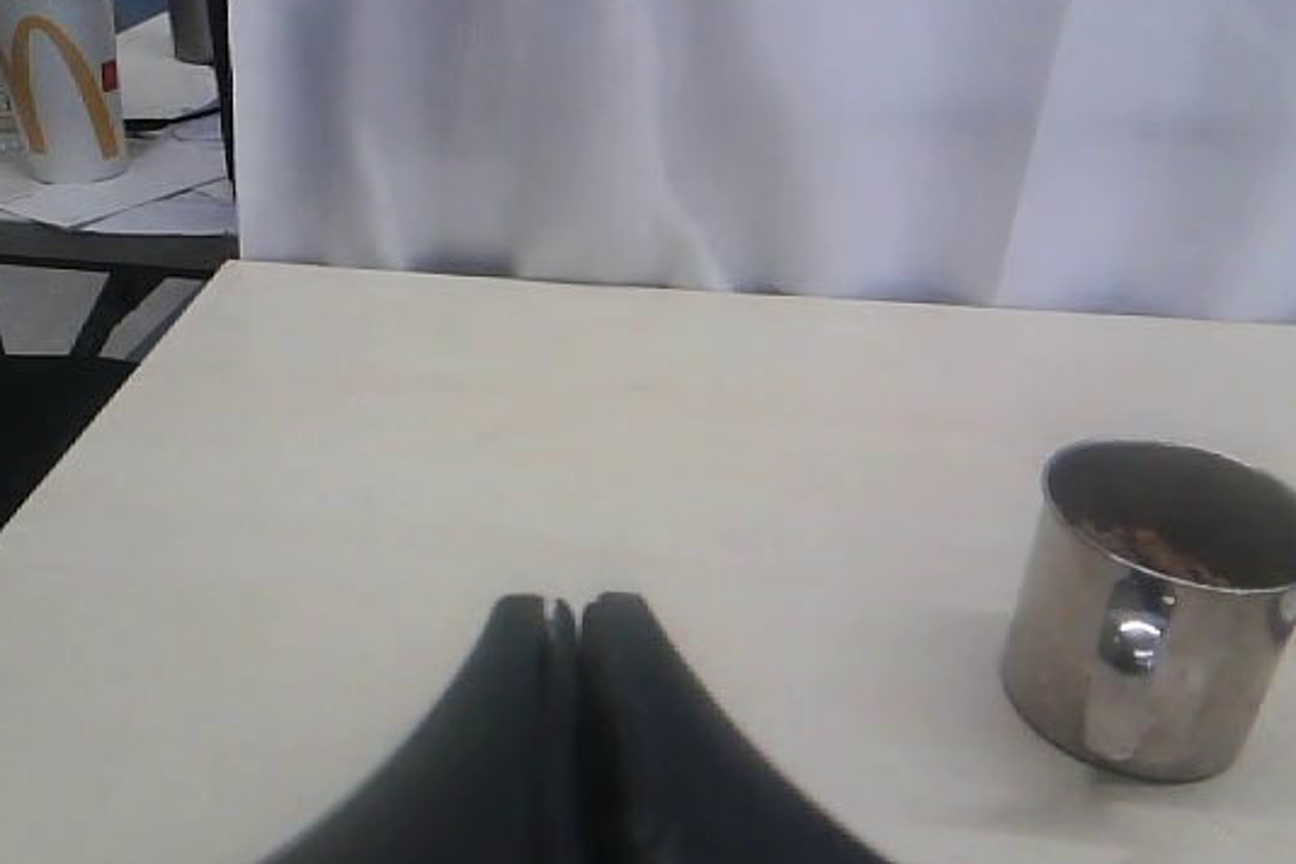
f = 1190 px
**Question:** To get the paper cup over to the mug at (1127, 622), would it have to go right or left in the image?
A) right
B) left
**Answer:** A

**Question:** Does the mug have to move farther from or closer to the camera to get to the paper cup?
A) farther
B) closer
**Answer:** A

**Question:** Looking from the paper cup in the image, is the mug up or down?
A) up
B) down
**Answer:** B

